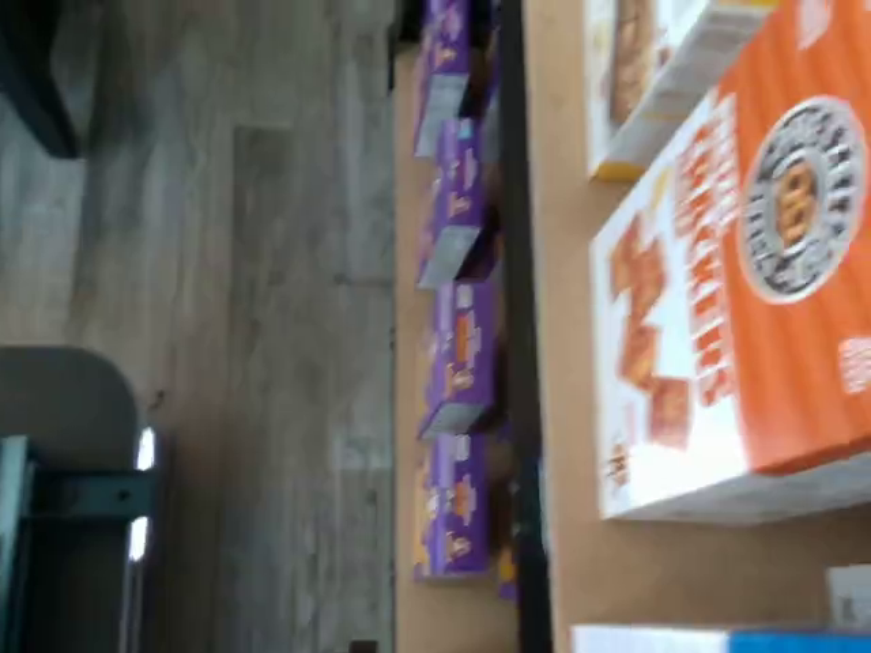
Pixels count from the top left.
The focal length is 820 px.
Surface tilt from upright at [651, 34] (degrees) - 1°
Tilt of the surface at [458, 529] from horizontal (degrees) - 4°
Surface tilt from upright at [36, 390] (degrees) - 89°
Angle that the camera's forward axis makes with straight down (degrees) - 21°
